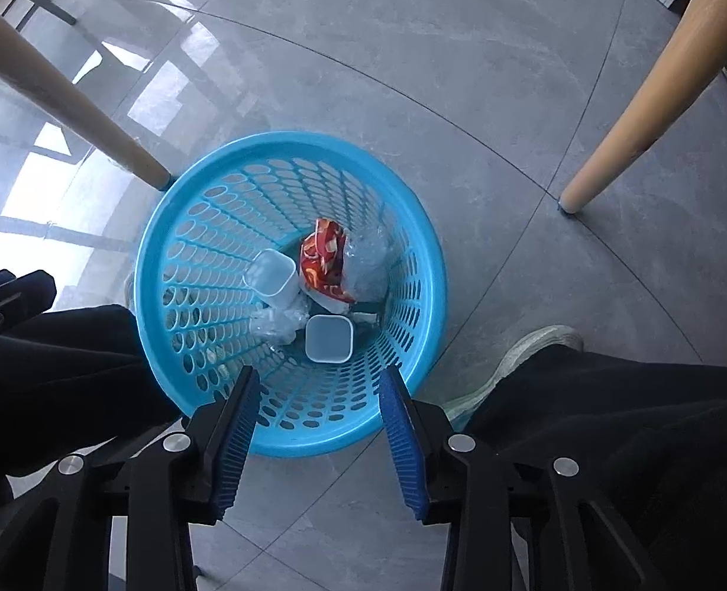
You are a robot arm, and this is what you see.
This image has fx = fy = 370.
From the point at (495, 178), how far is the point at (328, 231) in cm? Leave out the unit.

27.3

Who's farther from the camera here, the point at (412, 23) or the point at (146, 164)?

point at (412, 23)

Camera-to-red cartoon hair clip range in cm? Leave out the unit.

Red cartoon hair clip not found.

Does the photo show a red snack wrapper?

Yes.

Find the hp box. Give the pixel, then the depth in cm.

Not in this picture.

